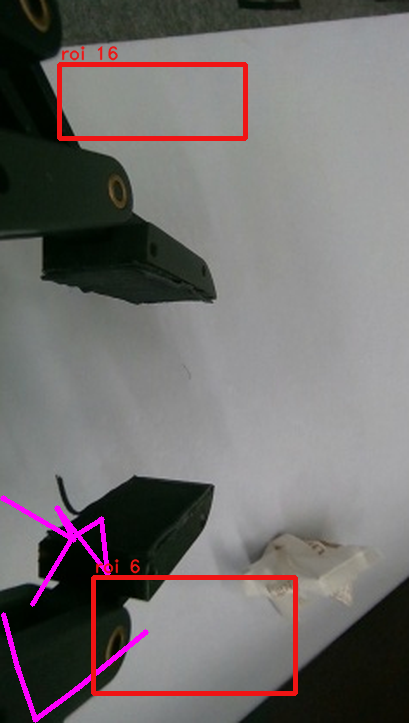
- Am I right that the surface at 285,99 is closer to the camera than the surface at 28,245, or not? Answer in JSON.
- {"answer": false}
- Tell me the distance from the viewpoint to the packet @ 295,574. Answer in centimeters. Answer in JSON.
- {"answer_cm": 13.8}
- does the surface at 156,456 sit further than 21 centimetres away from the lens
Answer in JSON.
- {"answer": false}
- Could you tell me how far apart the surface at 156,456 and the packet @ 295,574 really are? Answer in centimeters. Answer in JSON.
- {"answer_cm": 6.7}
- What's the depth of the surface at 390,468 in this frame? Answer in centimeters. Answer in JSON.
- {"answer_cm": 17.7}
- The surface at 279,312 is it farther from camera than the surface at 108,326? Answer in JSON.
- {"answer": true}
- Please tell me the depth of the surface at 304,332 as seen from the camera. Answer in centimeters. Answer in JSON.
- {"answer_cm": 15.3}
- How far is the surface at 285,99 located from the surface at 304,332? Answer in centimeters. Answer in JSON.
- {"answer_cm": 8.9}
